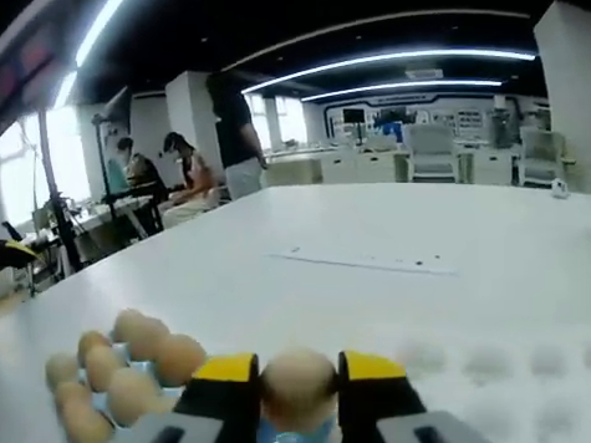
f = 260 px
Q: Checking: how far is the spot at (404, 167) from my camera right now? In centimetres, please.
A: 239.3
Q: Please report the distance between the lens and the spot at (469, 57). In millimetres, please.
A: 3819
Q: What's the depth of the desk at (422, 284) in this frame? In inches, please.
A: 10.8
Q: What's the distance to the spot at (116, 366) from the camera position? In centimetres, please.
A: 14.2
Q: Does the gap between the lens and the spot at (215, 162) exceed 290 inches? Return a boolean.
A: False
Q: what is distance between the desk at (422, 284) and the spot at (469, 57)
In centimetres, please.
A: 617.5
